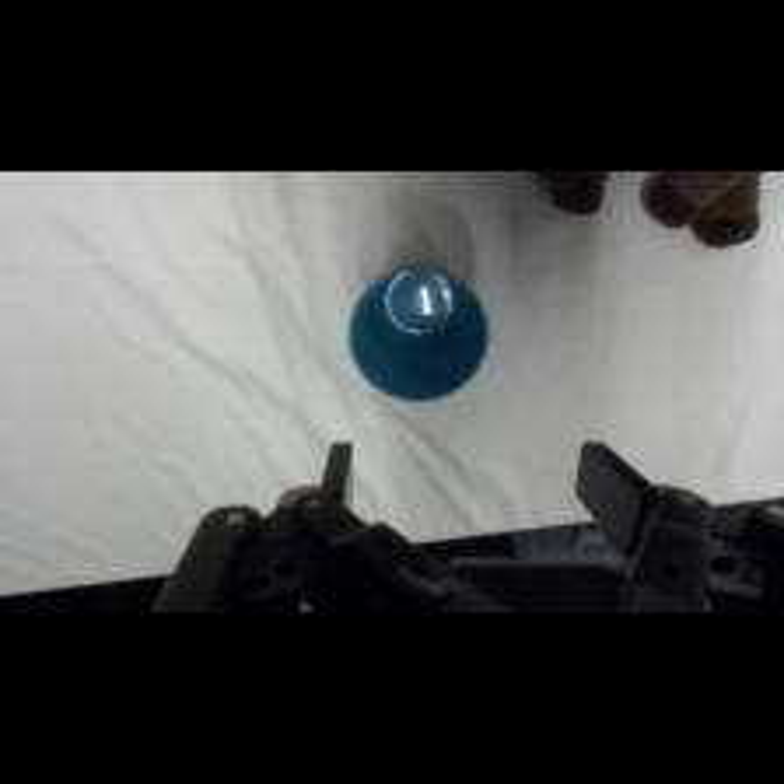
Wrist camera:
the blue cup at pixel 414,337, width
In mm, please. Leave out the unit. 89
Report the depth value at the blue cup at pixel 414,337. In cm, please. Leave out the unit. 31.4
